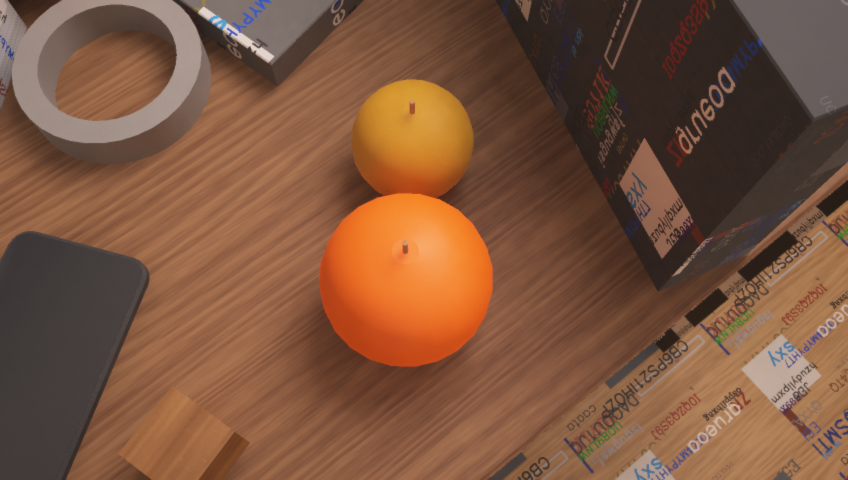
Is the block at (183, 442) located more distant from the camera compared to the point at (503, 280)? No
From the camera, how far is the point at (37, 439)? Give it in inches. Approximately 15.1in
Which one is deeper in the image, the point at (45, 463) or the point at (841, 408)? The point at (841, 408)
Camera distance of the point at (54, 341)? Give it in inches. Approximately 15.8in
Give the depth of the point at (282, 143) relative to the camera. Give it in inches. Approximately 17.8in
